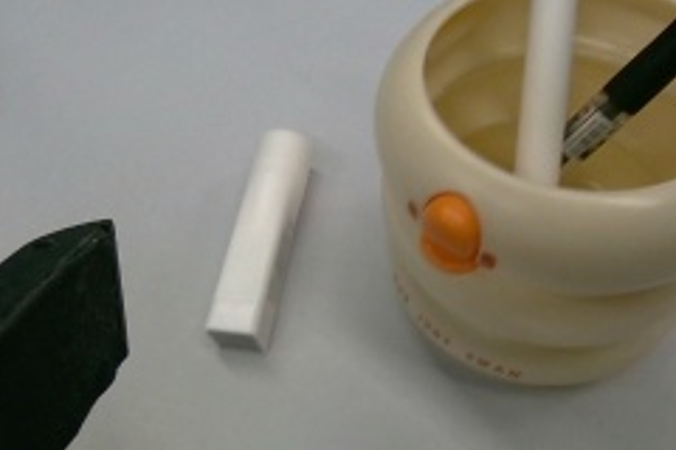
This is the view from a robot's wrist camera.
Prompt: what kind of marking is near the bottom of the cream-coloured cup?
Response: small reddish lettering

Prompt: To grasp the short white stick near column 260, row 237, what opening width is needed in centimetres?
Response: 2.3 cm

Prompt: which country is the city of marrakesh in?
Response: marrakesh is in morocco.

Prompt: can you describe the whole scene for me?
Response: a rounded cream cup with an orange beak-like bump sits on a plain light grey surface, holding a white rod and a dark pen-like item. a small white block-like stick lies next to it. a dark gripper finger pokes in from the left edge.

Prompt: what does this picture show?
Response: a short white stick-like object lies on a pale grey surface beside a cream-coloured holder with a couple of stick-like items in it.

